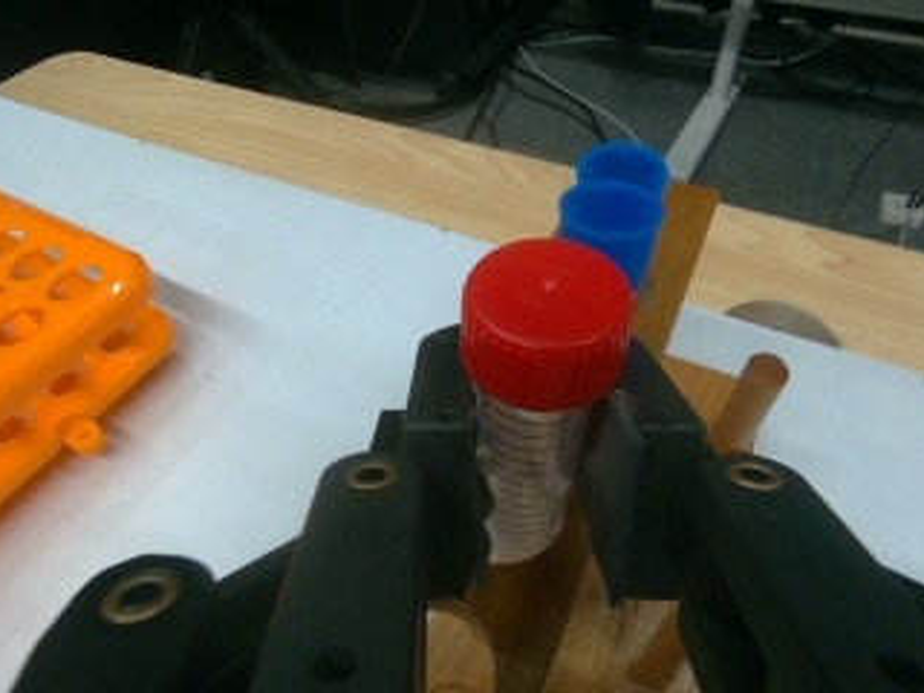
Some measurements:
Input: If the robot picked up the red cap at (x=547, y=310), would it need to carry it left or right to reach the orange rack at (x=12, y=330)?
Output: Left.
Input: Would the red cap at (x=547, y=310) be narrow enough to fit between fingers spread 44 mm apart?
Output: Yep.
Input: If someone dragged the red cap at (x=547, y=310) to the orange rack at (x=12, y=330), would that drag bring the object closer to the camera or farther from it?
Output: Farther.
